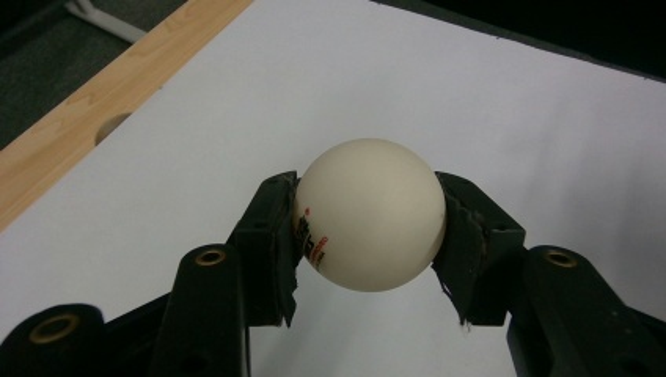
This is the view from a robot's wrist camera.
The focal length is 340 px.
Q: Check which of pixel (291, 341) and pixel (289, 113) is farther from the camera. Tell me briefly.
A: Given pixel (291, 341) and pixel (289, 113), the farther one from the lens is pixel (289, 113).
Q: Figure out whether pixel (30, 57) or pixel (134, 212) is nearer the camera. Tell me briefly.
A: Pixel (134, 212) and pixel (30, 57) differ in depth, and the closer of them is pixel (134, 212).
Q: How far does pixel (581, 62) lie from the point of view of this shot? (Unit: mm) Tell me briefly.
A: In this image, the depth of pixel (581, 62) is roughly 304 mm.
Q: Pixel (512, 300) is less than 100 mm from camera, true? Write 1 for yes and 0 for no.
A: 1
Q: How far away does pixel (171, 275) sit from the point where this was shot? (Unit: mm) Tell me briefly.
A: The camera is separated from pixel (171, 275) by 222 mm.
